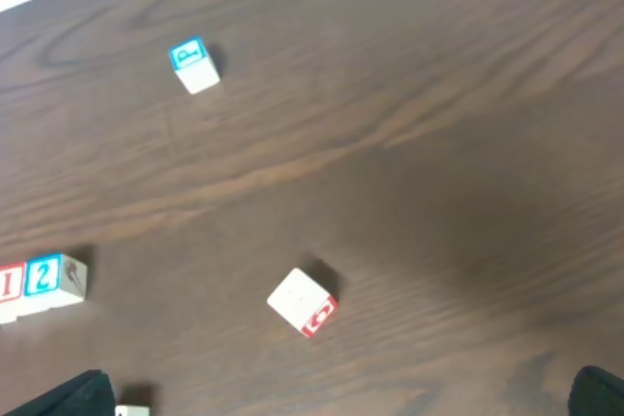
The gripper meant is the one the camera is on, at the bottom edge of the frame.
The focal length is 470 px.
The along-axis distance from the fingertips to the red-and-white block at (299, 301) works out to 18 cm.
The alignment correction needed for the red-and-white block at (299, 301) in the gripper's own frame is 2 cm to the left and 9 cm down.
